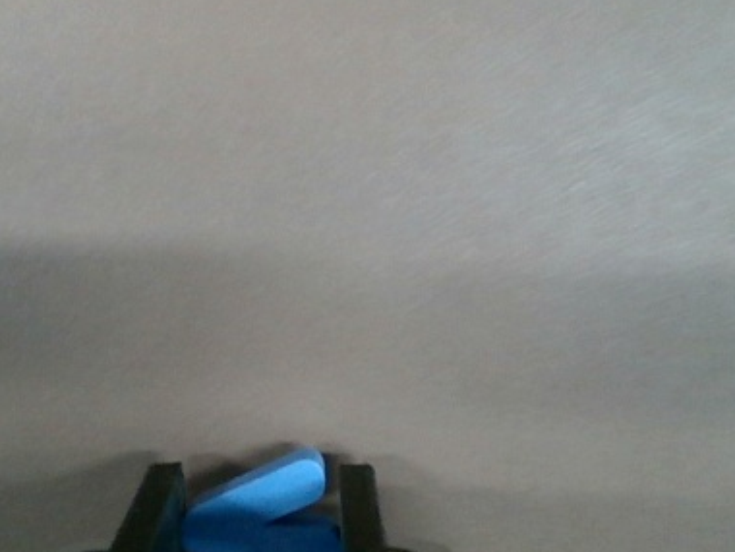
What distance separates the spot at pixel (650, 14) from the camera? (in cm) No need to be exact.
Approx. 17 centimeters.

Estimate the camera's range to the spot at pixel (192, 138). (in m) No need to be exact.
Approx. 0.17 meters.

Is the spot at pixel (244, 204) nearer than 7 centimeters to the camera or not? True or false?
False.

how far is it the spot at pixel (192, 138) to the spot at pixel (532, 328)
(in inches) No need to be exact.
Approx. 3 inches.

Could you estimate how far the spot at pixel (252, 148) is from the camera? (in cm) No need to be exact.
Approx. 17 centimeters.

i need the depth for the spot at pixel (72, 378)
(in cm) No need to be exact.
Approx. 17 centimeters.

